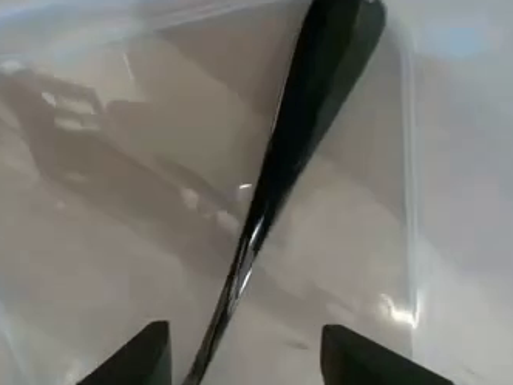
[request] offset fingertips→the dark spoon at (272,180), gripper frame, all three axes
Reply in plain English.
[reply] 5 millimeters to the right, 29 millimeters up and 32 millimeters forward to reach the dark spoon at (272,180).
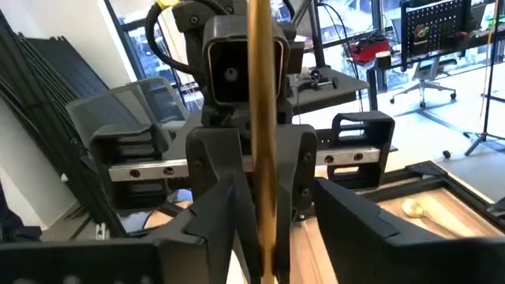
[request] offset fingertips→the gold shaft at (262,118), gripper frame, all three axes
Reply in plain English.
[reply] 9 millimeters to the left, 30 millimeters up and 4 millimeters back to reach the gold shaft at (262,118).
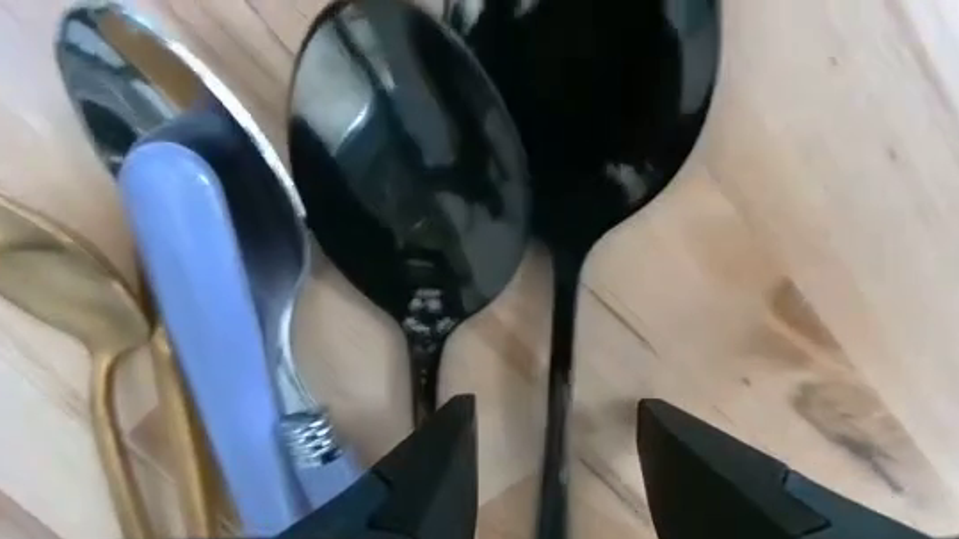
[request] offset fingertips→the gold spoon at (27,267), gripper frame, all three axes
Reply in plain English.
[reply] 107 millimeters to the left, 26 millimeters up and 12 millimeters forward to reach the gold spoon at (27,267).
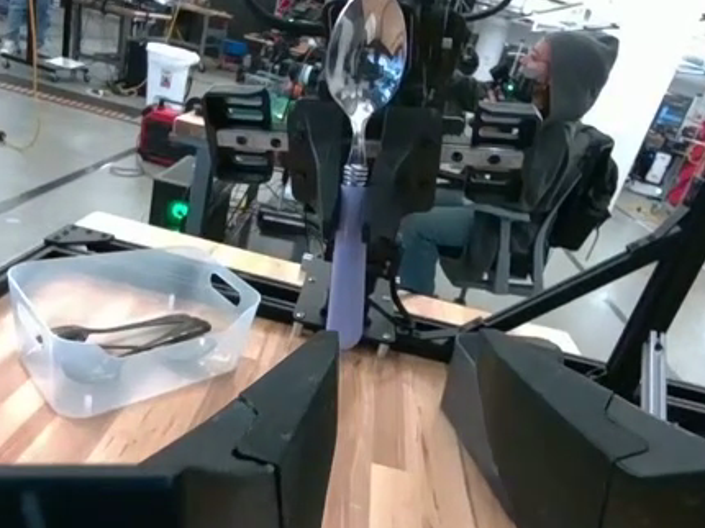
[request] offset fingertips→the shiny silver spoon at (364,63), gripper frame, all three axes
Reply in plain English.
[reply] 10 millimeters to the left, 58 millimeters up and 153 millimeters forward to reach the shiny silver spoon at (364,63).
